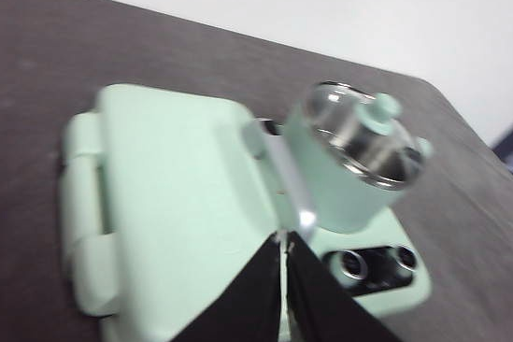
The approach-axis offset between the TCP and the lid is 0.327 m.
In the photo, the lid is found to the right of the gripper.
